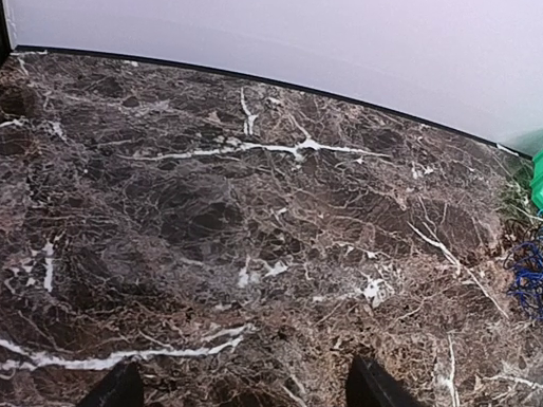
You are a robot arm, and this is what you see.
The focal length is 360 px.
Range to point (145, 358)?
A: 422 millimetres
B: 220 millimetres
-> B
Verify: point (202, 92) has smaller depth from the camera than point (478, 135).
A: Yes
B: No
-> A
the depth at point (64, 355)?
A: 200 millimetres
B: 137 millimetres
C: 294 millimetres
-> A
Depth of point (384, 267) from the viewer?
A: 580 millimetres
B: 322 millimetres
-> B
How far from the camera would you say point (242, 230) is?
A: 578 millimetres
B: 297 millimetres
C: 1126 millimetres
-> B
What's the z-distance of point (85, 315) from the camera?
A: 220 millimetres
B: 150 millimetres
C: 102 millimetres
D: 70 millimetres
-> A
